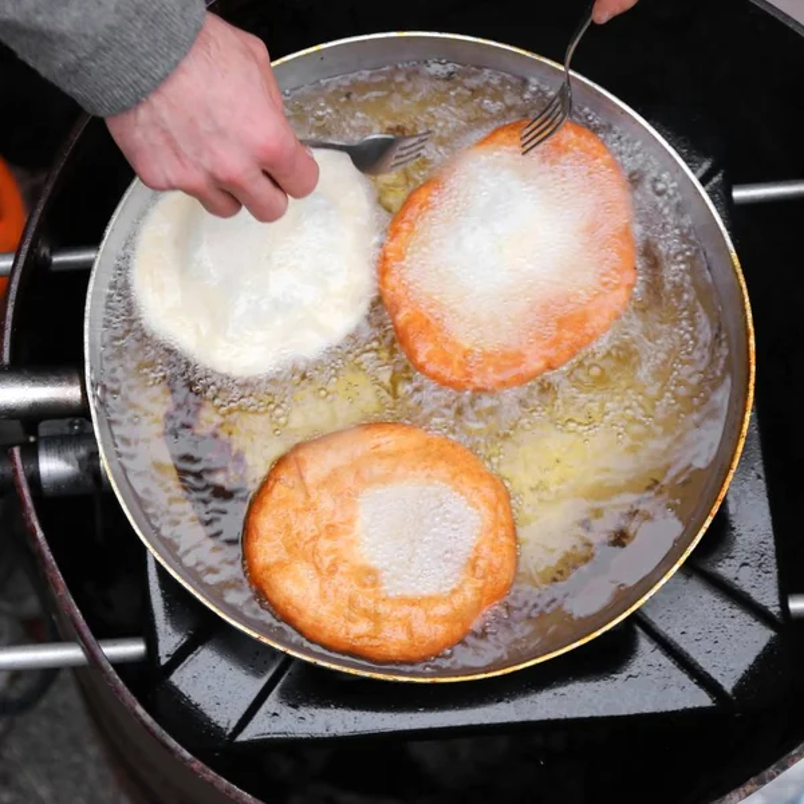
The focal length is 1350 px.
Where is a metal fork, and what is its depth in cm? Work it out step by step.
Location: (378, 150)
Edges: (302, 142), (422, 150)
Size in pixels = sqrt((422 - 302)^2 + (150 - 142)^2) = 120 px
True size ≈ 7.8 cm
Depth = focal length * true size / size in pixels = 1350 * 7.8 / 120 = 87.8 cm
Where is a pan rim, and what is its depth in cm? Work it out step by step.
Location: (641, 599)
Edges: (201, 599), (710, 203)
Size in pixels = sqrt((710 - 201)^2 + (599 - 203)^2) = 645 px
True size ≈ 38.7 cm
Depth = focal length * true size / size in pixels = 1350 * 38.7 / 645 = 81.0 cm
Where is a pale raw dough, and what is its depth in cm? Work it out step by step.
Location: (260, 274)
Edges: (140, 311), (378, 239)
Size in pixels = sqrt((378 - 140)^2 + (311 - 239)^2) = 249 px
True size ≈ 15.6 cm
Depth = focal length * true size / size in pixels = 1350 * 15.6 / 249 = 84.6 cm
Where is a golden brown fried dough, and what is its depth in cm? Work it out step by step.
Location: (379, 542)
Edges: (245, 533), (516, 550)
Size in pixels = sqrt((516 - 245)^2 + (550 - 533)^2) = 272 px
True size ≈ 16.6 cm
Depth = focal length * true size / size in pixels = 1350 * 16.6 / 272 = 82.4 cm
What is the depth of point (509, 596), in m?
0.834
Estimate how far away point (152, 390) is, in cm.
84.9
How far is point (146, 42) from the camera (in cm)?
71.1
